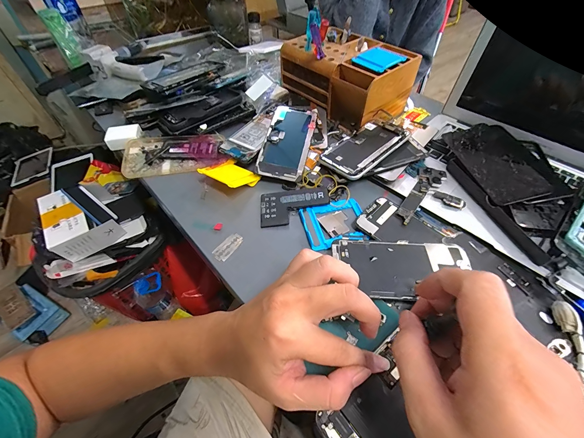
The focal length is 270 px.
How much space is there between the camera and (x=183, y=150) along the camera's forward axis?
1.455ft

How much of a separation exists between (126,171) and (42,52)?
2.107 feet

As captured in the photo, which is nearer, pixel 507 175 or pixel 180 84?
pixel 507 175

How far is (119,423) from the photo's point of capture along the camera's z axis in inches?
32.47

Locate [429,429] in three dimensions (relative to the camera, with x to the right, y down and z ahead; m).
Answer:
(0.071, 0.109, 0.138)

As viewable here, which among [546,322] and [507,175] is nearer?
[546,322]

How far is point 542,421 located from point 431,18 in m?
0.964

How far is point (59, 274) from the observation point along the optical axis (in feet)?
2.183

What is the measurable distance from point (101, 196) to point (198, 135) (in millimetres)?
524

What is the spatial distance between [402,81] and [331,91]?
0.117 metres

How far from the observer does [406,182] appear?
38.8 centimetres

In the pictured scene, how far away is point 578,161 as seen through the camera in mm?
401

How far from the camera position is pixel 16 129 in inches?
57.60

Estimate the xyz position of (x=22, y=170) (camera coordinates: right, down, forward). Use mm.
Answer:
(-1345, -242, 1334)

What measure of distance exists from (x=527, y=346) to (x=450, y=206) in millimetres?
268

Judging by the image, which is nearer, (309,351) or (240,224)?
(309,351)

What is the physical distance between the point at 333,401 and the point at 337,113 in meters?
0.446

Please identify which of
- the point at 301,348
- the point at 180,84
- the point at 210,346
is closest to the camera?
the point at 301,348

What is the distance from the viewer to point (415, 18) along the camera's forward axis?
0.777 metres

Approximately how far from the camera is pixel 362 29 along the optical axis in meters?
0.606

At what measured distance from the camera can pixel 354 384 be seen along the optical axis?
0.670ft

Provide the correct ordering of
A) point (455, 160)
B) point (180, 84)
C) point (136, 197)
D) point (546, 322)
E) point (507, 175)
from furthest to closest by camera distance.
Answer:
1. point (136, 197)
2. point (180, 84)
3. point (455, 160)
4. point (507, 175)
5. point (546, 322)

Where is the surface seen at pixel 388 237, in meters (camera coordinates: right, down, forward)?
(0.120, 0.023, 0.334)
